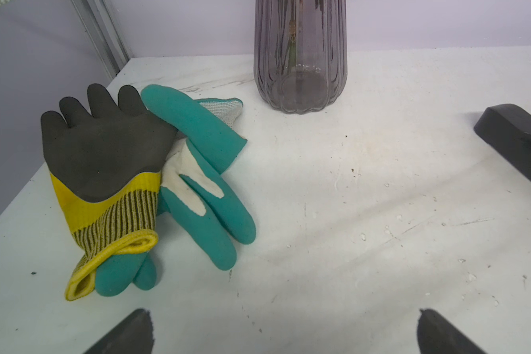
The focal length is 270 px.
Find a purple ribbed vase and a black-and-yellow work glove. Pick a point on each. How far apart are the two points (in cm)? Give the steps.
Purple ribbed vase: pixel (300, 42), depth ~ 24.3 cm
Black-and-yellow work glove: pixel (102, 152), depth ~ 21.2 cm
Difference across the image ~ 18.5 cm
Depth difference = 24.3 - 21.2 = 3.1 cm
Distance = sqrt(difference across the image**2 + depth difference**2) = sqrt(18.5**2 + 3.1**2) = 18.8 cm
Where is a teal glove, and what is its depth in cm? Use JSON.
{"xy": [200, 137], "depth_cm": 21.2}
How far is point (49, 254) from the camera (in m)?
0.195
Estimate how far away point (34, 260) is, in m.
0.193
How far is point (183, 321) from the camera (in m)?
0.163
